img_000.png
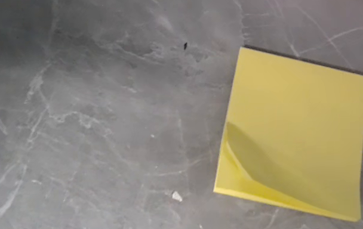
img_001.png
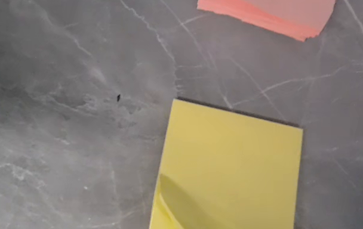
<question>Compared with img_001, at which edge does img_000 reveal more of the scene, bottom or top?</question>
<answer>bottom</answer>
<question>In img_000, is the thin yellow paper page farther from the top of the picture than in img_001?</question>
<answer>no</answer>
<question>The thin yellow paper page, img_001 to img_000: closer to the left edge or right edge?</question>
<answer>right edge</answer>
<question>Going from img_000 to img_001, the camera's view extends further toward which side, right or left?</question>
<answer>right</answer>
